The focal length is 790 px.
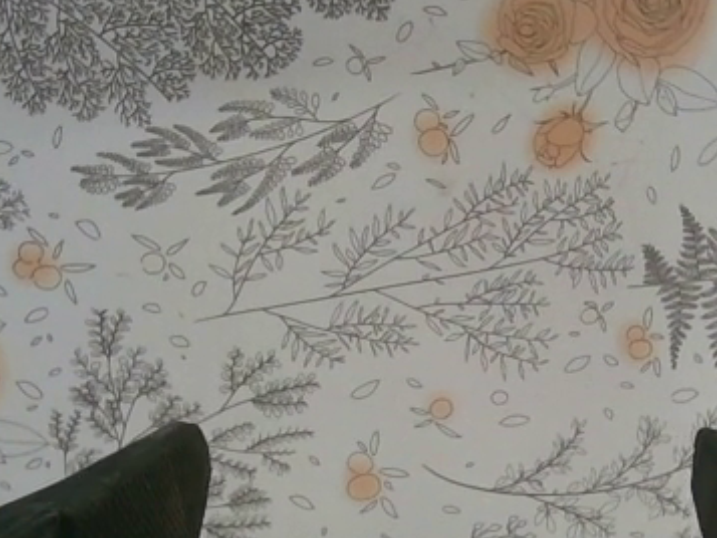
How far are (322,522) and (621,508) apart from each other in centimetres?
11.9

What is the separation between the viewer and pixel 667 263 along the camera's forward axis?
0.935 ft

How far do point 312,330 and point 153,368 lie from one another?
59mm

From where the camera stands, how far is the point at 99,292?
0.289 meters

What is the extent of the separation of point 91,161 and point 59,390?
0.083m

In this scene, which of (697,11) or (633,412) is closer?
(697,11)

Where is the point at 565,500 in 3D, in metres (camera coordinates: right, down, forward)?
(0.082, 0.092, 0.299)

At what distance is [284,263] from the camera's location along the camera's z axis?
28.7 centimetres

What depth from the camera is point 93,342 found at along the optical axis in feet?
0.956

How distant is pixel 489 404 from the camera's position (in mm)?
293

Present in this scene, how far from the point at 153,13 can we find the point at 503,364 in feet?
0.561

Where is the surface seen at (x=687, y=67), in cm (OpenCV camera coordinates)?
(11.7, -7.2, 27.5)

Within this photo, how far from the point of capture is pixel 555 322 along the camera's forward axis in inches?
11.36

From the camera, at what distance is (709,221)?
0.927 ft

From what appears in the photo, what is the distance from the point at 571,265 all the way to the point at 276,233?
0.353 feet

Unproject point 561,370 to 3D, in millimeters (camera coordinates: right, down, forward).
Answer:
(77, 39, 291)

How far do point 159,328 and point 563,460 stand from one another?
16.0 centimetres

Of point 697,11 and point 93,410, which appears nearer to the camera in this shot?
point 697,11

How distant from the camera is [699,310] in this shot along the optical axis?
0.287 meters

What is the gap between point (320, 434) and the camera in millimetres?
296
